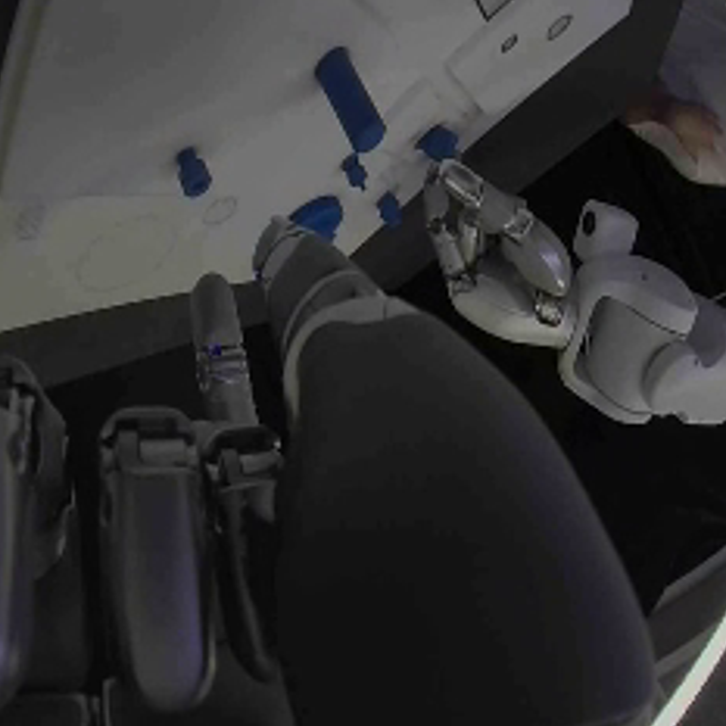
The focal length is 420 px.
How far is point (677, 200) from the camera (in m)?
0.942
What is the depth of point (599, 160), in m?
1.020
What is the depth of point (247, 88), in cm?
15.7
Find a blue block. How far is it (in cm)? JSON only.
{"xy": [341, 82], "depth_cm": 16.3}
